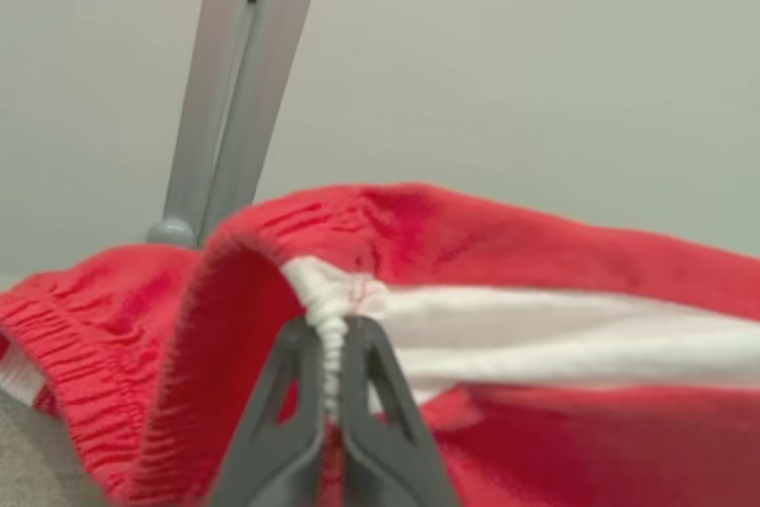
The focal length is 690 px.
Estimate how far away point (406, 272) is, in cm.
11.5
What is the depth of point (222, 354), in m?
0.132
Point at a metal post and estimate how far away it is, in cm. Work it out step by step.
Pixel: (254, 16)
Endpoints: (200, 17), (299, 38)
Apparent size = sqrt((299 - 200)^2 + (38 - 17)^2) = 101 px
True size: about 7.6 cm
Depth = focal length * true size / apparent size = 690 * 7.6 / 101 = 51.9 cm
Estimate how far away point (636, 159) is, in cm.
70.6
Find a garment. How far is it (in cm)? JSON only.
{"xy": [678, 411], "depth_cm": 11.7}
